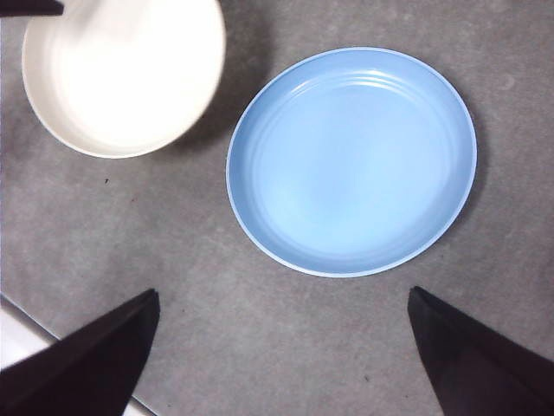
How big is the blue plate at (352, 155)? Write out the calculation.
True size ≈ 19.7 cm
Opposite edges: (227, 162), (475, 162)
Apparent size = 475 - 227 = 248 px
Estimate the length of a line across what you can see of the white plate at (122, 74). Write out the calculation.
True size ≈ 19.0 cm
Opposite edges: (23, 78), (219, 78)
Apparent size = 219 - 23 = 196 px
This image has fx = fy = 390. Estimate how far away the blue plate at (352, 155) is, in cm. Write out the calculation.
Depth = focal length * true size / apparent size = 390 * 19.7 / 248 = 31.0 cm
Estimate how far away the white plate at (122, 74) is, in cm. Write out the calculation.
Depth = focal length * true size / apparent size = 390 * 19.0 / 196 = 37.8 cm
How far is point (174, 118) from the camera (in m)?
0.388
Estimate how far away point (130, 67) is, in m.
0.398
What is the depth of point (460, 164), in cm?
29.4
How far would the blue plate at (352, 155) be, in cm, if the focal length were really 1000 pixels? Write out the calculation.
Depth = focal length * true size / apparent size = 1000 * 19.7 / 248 = 79.4 cm
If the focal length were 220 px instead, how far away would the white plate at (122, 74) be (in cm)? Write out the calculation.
Depth = focal length * true size / apparent size = 220 * 19.0 / 196 = 21.3 cm
